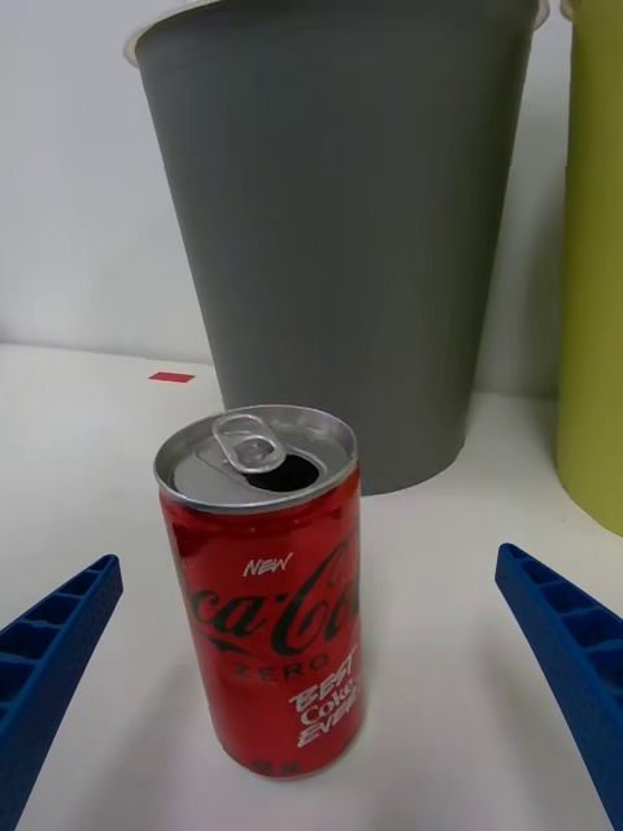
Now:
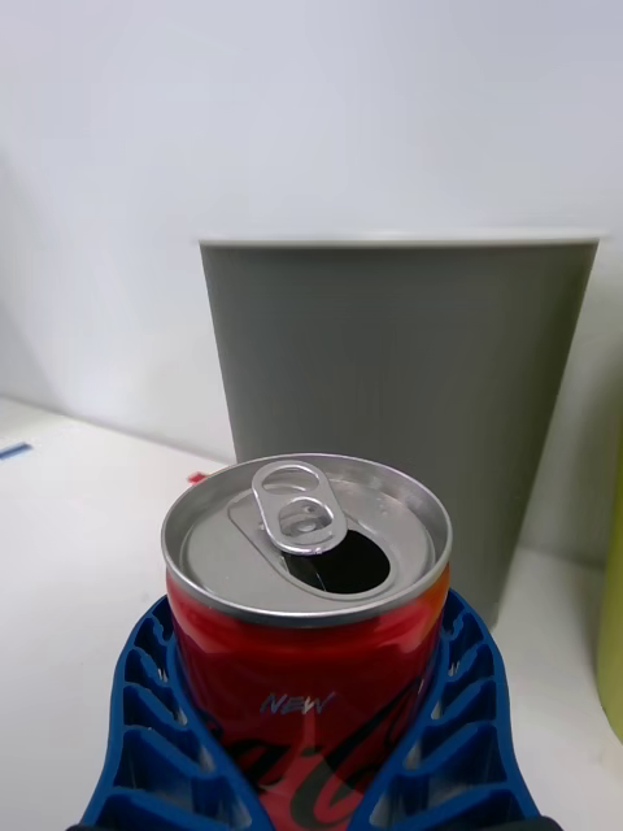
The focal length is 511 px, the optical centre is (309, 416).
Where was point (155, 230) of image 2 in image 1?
[80, 118]
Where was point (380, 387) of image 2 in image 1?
[335, 164]
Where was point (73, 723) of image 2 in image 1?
[65, 564]
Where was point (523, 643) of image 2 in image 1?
[490, 456]
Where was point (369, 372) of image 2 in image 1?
[322, 148]
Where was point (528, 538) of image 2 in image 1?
[486, 383]
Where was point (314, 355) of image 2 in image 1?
[266, 137]
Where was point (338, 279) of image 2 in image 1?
[282, 40]
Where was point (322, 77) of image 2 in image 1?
out of view
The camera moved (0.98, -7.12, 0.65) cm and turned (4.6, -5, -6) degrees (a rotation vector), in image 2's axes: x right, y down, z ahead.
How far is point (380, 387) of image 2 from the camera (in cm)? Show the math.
In image 1: (335, 164)
Lens distortion: small
Corrected for the turn = (335, 164) rotated by (-4.6, 5, 6) degrees = (402, 217)
Disparity in y = 217 - 387 = -170 px
Pixels from centre = 217 - 416 = -199 px
Depth = (focal length * move down - pixels from centre * move ahead) / disparity = (511 * (-7.12) - (-199) * 0.65) / (-170) = (-3638.32 - (-129.35)) / (-170) = -3508.97 / (-170) = 20.6 cm
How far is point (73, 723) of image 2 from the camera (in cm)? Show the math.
In image 1: (65, 564)
Lens distortion: small
Corrected for the turn = (65, 564) rotated by (-4.6, 5, 6) degrees = (97, 579)
Disparity in y = 579 - 723 = -144 px
Pixels from centre = 579 - 416 = 163 px
Depth = (focal length * move down - pixels from centre * move ahead) / disparity = (511 * (-7.12) - 163 * 0.65) / (-144) = (-3638.32 - 105.95) / (-144) = -3744.27 / (-144) = 26.0 cm
